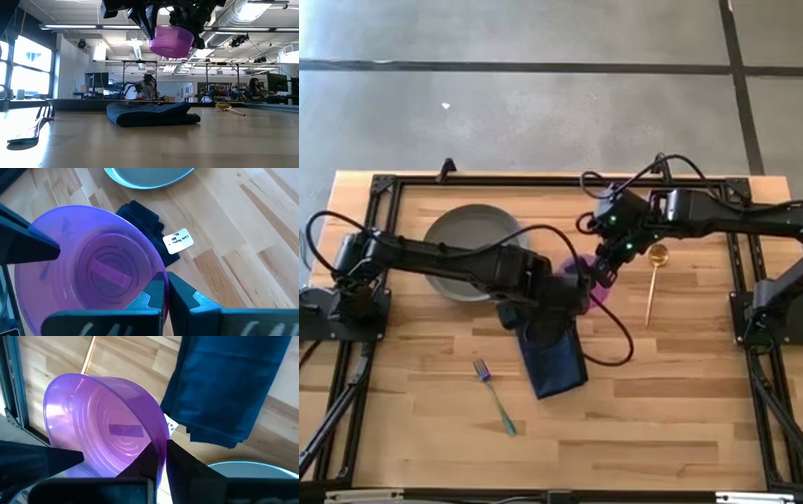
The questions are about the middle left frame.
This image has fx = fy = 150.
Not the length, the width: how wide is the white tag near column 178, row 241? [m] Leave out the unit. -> 0.035
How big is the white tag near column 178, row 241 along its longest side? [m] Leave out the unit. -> 0.050
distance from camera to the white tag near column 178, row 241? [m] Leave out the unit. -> 0.283
